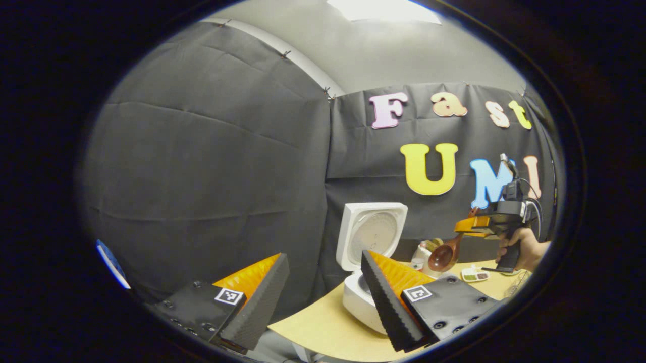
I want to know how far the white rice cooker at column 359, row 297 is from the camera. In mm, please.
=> 343 millimeters
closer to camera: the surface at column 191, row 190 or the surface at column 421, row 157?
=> the surface at column 191, row 190
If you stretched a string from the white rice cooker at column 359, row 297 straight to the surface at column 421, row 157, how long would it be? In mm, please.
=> 875 millimeters
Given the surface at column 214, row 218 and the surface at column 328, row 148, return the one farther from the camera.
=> the surface at column 328, row 148
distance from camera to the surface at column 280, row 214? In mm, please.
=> 795 millimeters
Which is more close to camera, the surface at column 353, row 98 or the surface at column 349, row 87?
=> the surface at column 353, row 98
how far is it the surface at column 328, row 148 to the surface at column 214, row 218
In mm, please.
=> 974 millimeters
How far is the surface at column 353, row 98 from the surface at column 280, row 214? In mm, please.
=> 1223 millimeters
